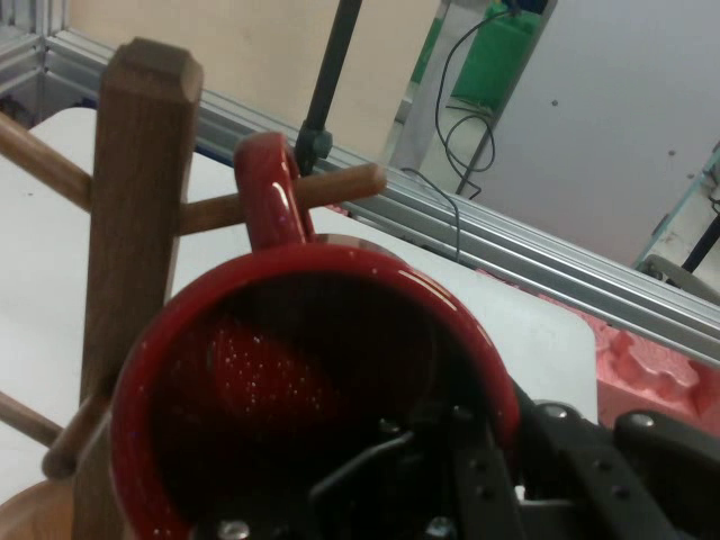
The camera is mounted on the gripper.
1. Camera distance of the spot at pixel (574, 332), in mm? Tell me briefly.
Roughly 671 mm from the viewpoint.
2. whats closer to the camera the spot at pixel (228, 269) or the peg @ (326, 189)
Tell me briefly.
The spot at pixel (228, 269) is closer to the camera.
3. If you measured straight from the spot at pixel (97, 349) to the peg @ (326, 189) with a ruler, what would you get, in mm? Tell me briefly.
Roughly 90 mm in a straight line.
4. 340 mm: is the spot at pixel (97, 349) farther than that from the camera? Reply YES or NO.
NO
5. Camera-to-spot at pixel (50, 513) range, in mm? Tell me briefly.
It's 373 mm away.
